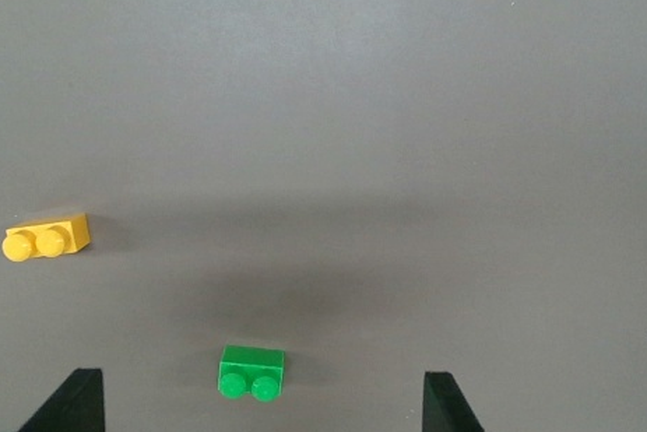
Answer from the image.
Figure out whether the green brick lies left or right of the hand.
Answer: left
What is the lateral distance, with direction, from the gripper tips to the yellow block? Answer in cm. No need to be exact.
Answer: 22 to the left
What is the remaining forward travel for the fingers to reach the green brick? Answer in cm. No need to be exact.
Answer: 36
How far forward until the jaws are level with the yellow block? Answer in cm. No need to be exact.
Answer: 33
